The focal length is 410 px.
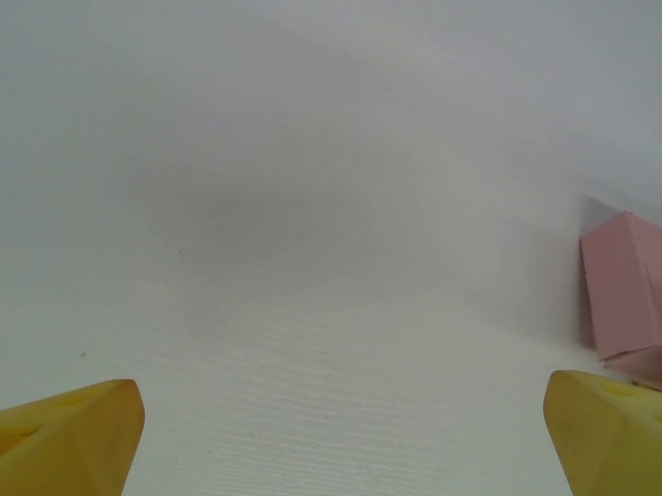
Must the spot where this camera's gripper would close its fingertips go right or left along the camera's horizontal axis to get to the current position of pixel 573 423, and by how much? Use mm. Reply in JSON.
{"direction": "right", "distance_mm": 49}

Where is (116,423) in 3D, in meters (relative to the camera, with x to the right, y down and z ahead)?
(-0.045, 0.037, 0.085)

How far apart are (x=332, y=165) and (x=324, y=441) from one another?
0.166 meters

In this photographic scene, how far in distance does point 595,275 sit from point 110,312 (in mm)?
331

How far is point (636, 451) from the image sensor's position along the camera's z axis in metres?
0.066

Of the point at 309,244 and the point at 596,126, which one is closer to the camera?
the point at 309,244

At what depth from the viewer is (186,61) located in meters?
0.248

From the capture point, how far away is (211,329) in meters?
0.217

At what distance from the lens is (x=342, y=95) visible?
0.924 ft

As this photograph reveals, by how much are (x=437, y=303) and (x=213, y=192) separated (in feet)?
0.517

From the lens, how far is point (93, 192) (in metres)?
0.213

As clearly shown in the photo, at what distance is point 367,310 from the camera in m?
0.250

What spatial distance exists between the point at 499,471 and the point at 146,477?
0.677 feet

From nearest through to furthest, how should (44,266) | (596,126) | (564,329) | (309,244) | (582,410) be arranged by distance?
(582,410), (44,266), (309,244), (564,329), (596,126)

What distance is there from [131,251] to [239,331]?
7.1cm

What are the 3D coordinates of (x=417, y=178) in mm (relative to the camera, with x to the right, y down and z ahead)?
(63, -49, 286)

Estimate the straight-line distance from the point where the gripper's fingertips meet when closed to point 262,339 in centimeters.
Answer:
13.8

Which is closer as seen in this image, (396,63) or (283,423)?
(283,423)

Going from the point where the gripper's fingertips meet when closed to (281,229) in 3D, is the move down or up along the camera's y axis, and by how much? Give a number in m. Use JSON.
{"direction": "up", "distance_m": 0.045}

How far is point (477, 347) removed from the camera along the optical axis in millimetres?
270

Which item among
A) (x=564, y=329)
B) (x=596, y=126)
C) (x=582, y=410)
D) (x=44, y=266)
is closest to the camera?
(x=582, y=410)

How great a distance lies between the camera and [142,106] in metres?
0.232

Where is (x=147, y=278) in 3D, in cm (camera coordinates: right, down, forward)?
(-9.5, 1.6, 21.2)

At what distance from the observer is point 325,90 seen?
10.93 inches

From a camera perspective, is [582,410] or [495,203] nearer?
[582,410]

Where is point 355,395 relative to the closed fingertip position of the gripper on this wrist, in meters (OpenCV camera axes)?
(0.014, 0.051, 0.141)

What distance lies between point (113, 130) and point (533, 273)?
0.296 m
